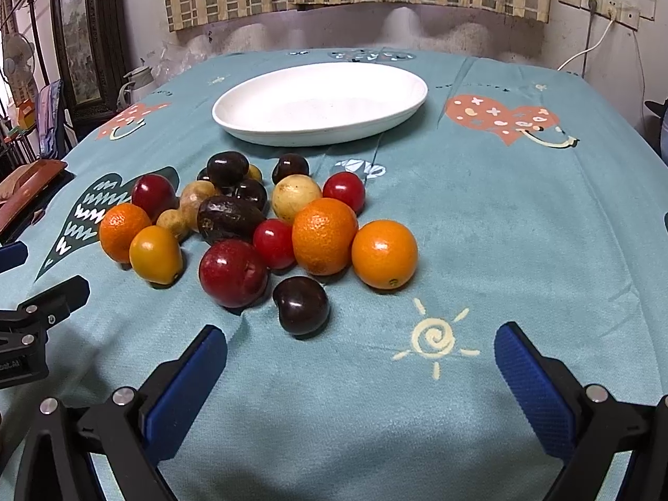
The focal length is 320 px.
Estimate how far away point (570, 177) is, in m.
0.251
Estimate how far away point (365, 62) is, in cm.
50.6
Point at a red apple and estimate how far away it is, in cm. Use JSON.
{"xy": [231, 271], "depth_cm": 16.2}
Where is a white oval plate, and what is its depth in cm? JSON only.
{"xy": [321, 103], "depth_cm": 38.5}
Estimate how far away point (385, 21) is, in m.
0.955
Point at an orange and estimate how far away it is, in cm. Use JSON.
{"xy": [324, 229], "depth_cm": 17.2}
